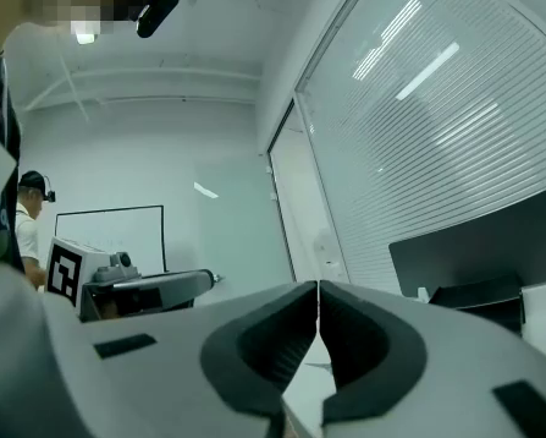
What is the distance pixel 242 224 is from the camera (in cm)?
198.2

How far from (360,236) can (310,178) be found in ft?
5.550

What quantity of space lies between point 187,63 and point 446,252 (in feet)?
10.145

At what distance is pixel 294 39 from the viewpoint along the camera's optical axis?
1.218 meters

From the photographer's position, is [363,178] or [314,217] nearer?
[363,178]

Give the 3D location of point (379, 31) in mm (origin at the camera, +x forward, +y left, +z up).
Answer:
(506, -455, 889)

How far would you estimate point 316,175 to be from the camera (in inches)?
46.16

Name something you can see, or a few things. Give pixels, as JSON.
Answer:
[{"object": "black box", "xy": [480, 297]}]

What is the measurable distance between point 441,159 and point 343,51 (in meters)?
0.871

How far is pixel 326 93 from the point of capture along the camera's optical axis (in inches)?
38.36

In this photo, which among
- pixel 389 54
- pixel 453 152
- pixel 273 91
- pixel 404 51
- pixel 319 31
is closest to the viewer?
pixel 453 152

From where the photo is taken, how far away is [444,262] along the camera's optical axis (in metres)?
0.446

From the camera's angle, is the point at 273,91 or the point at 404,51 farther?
the point at 273,91

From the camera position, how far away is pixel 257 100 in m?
2.289

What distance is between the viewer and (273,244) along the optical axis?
1.965 meters

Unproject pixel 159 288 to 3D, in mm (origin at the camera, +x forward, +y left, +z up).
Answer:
(173, 112, -68)

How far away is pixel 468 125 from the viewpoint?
0.313 metres

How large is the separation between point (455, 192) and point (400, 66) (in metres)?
0.566
